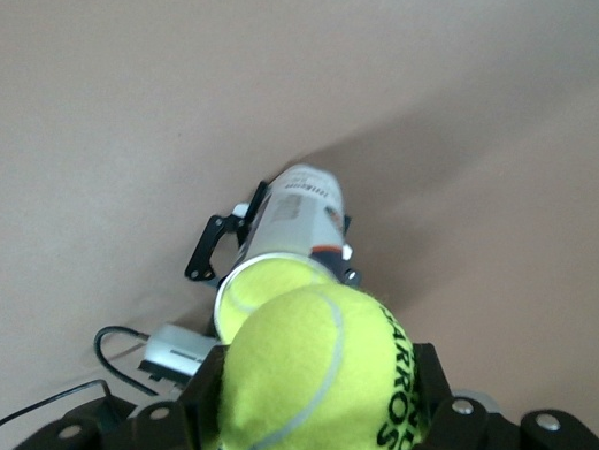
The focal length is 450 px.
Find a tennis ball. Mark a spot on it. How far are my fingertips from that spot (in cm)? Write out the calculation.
Where the fingertips would meet: at (322, 362), depth ≈ 16.4 cm
Tennis ball: at (320, 399), depth ≈ 11.4 cm
Forward = object depth − fingertip depth = 11.4 − 16.4 = -5.0 cm
Right of the fingertips ≈ 0.3 cm
Down from the fingertips ≈ -0.8 cm
Total distance = √(forward² + right² + down²) = √((-5.0)² + 0.3² + (-0.8)²) = 5.1 cm
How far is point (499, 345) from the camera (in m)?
0.508
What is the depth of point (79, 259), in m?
0.465
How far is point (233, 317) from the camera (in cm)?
23.3
